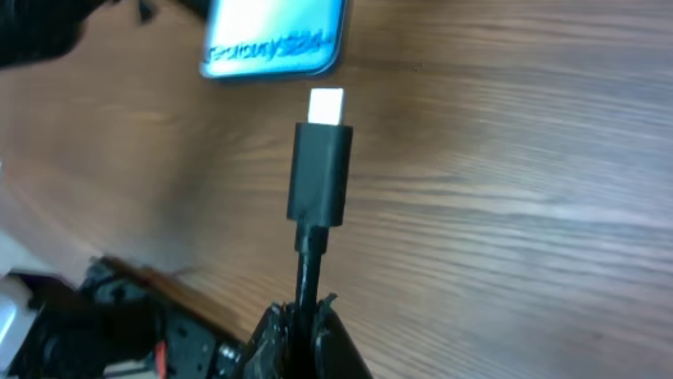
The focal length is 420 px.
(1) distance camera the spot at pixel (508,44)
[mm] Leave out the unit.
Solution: 327
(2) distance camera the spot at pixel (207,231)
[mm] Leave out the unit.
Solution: 455
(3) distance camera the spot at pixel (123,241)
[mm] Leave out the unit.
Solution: 526
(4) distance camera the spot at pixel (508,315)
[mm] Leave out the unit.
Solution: 303
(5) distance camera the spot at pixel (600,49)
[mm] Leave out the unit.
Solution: 296
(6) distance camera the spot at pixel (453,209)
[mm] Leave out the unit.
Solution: 330
